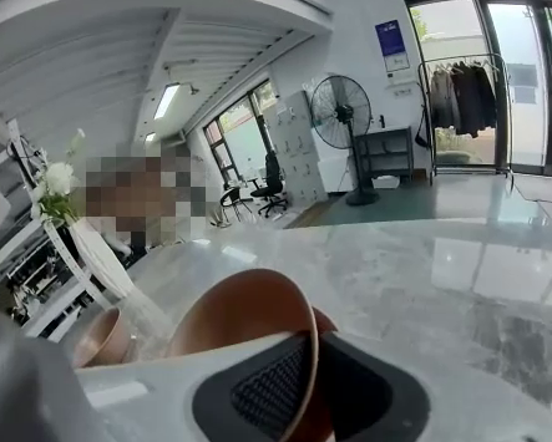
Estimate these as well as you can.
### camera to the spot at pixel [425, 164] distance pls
2.09 meters.

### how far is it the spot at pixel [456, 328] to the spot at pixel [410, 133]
2.83 meters.

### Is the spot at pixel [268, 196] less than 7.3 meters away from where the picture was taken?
Yes.

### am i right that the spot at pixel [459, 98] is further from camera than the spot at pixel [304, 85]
No.

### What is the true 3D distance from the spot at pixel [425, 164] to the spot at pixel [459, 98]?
1.01 meters.

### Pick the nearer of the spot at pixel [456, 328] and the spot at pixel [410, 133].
The spot at pixel [456, 328].

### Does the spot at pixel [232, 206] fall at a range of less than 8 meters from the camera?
Yes.

